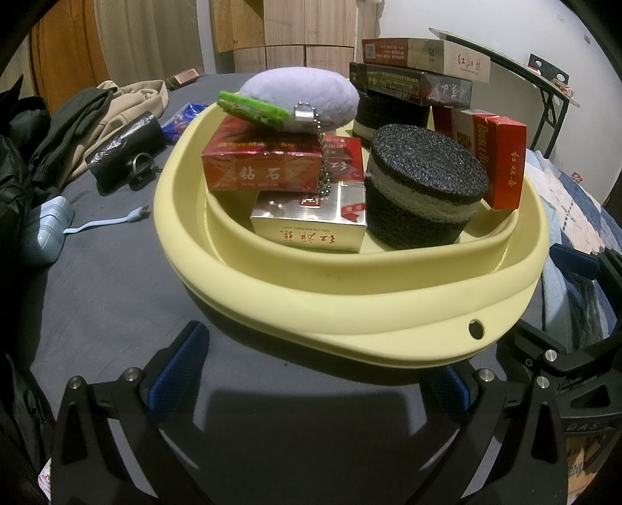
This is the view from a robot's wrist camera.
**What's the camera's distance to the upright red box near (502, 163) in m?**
0.091

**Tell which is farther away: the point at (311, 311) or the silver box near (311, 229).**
silver box near (311, 229)

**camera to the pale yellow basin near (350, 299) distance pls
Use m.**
0.070

